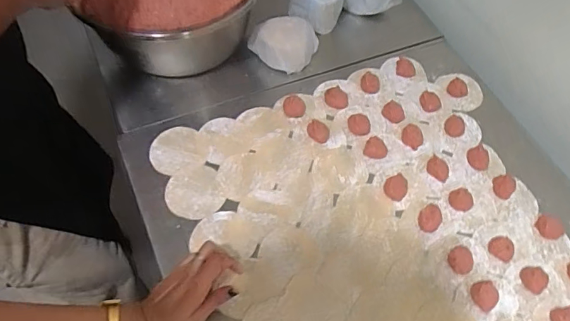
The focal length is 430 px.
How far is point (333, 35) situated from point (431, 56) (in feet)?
0.594

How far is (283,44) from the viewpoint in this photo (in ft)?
2.394

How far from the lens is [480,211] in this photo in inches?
23.46

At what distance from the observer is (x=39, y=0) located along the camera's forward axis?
0.511m

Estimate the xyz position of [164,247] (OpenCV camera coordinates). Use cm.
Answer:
(-15.4, 11.2, 57.2)

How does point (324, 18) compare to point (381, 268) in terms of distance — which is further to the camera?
point (324, 18)

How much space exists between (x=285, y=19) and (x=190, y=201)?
0.350 m

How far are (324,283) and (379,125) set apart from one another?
0.273 m

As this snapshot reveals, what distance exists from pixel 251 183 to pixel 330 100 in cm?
19.6

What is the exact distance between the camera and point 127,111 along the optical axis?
0.730 meters

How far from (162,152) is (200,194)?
0.095 m

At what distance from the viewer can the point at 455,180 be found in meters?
0.627

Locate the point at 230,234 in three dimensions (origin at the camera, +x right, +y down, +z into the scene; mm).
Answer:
(-71, 99, 583)

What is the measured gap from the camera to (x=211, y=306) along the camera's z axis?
503 mm

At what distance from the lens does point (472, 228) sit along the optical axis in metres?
0.581

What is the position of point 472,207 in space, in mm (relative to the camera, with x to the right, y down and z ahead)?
(271, 68, 599)

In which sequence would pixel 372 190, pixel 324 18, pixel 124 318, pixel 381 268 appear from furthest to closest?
pixel 324 18
pixel 372 190
pixel 381 268
pixel 124 318

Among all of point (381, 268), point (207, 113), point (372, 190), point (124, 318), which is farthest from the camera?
point (207, 113)

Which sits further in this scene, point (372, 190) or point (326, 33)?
point (326, 33)

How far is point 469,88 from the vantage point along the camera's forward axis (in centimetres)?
72.0

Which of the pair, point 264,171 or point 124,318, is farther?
point 264,171

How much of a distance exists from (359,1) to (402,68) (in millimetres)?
146

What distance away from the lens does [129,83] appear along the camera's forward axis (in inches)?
30.04
